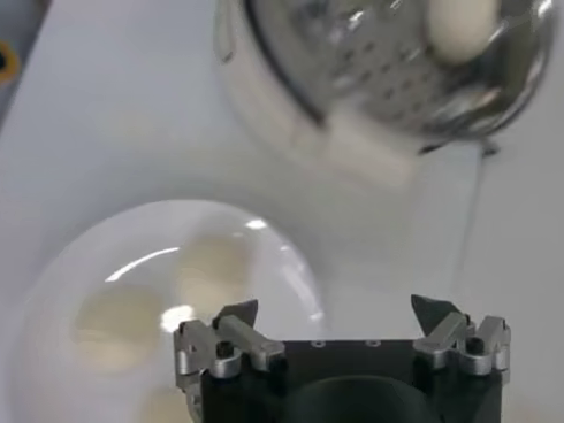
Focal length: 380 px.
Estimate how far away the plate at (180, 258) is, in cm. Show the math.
Physical span ≈ 30.1 cm
Opposite edges: (22, 311), (321, 311)
Apparent span = 321 - 22 = 299 px
Depth = focal length × physical span / apparent span = 380 × 30.1 / 299 = 38.3 cm
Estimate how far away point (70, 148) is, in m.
0.374
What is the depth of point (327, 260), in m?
0.497
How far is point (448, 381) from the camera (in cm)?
14.3
